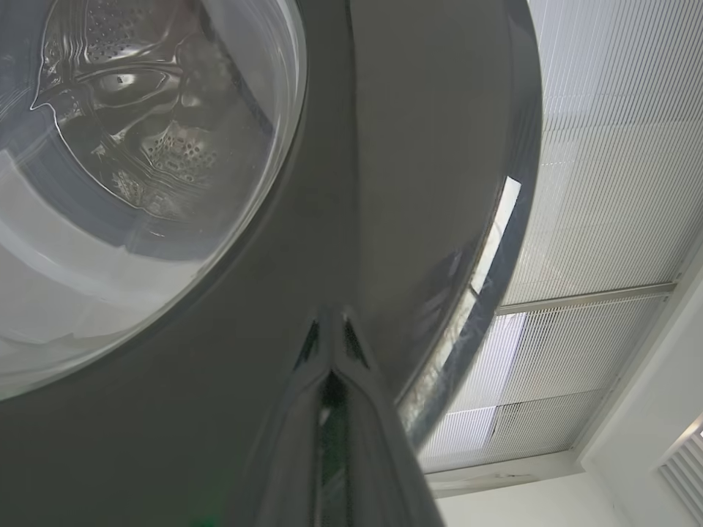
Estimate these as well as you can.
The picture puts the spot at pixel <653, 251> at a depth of 1.88 meters.
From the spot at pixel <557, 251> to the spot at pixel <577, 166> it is 0.42 meters.
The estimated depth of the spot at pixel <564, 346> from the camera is 2.16 meters.
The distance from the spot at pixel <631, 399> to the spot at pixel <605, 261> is 1.07 meters.
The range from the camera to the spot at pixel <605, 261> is 1.88 meters.
